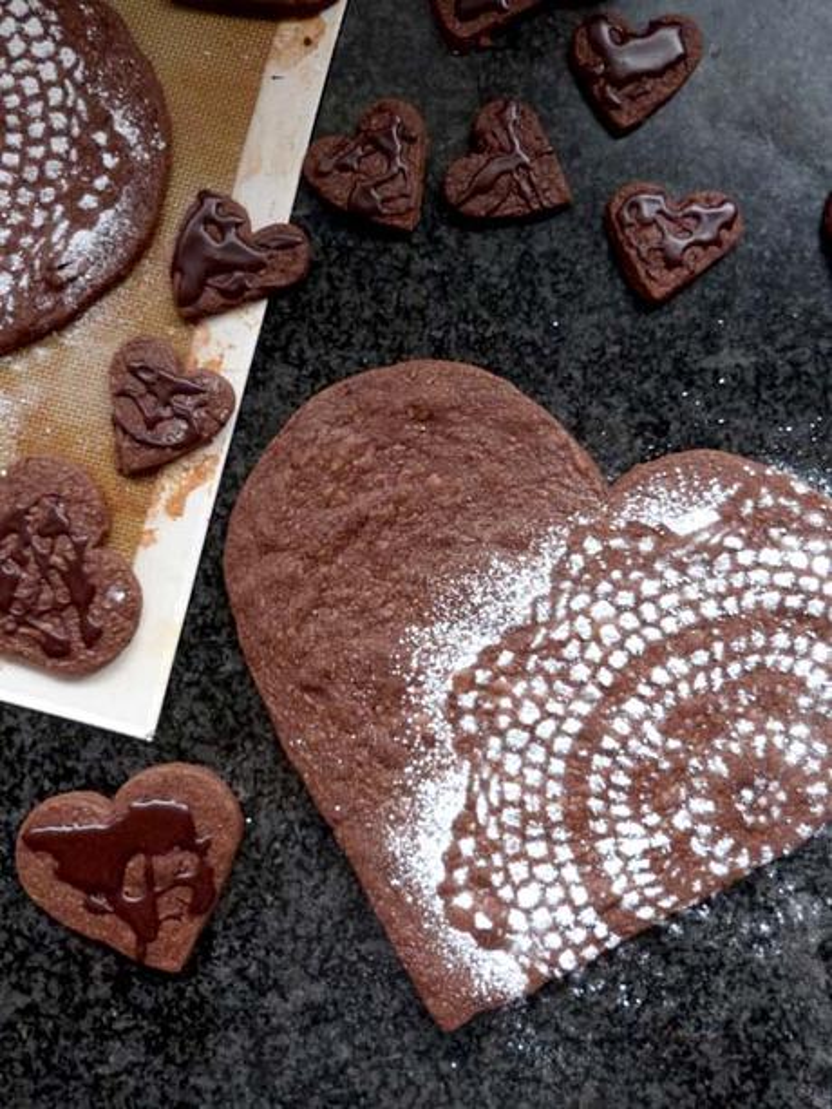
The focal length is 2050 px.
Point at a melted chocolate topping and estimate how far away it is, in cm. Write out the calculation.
Location: (116, 871)
Edge pixels: (24, 842), (214, 883)
Apparent size = sqrt((214 - 24)**2 + (883 - 842)**2) = 194 px
Actual size ~ 5.4 cm
Distance = focal length * actual size / apparent size = 2050 * 5.4 / 194 = 57.1 cm
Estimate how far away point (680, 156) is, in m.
0.581
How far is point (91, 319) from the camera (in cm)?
58.6
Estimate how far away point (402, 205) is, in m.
0.578
